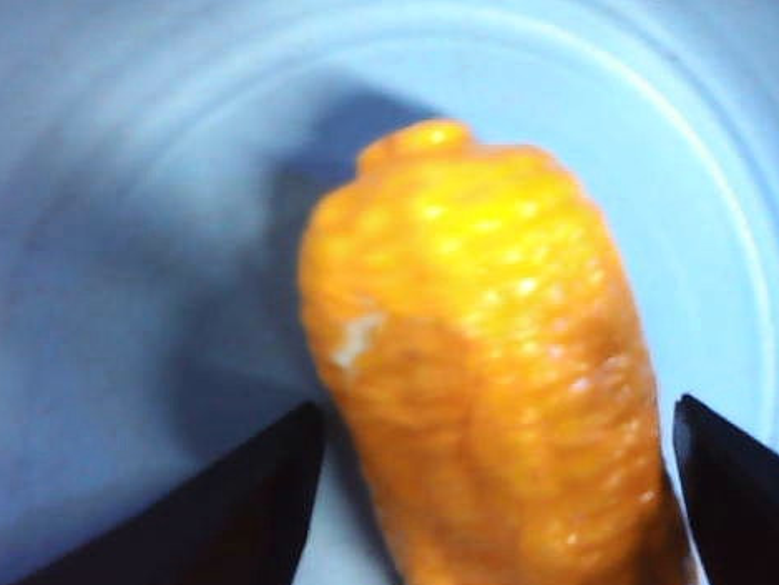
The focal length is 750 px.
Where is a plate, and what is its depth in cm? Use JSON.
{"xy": [198, 20], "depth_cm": 12.3}
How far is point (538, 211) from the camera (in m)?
0.106
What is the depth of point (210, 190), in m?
0.130
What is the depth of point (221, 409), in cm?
13.0
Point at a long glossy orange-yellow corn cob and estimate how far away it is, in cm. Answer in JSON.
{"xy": [472, 321], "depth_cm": 10.1}
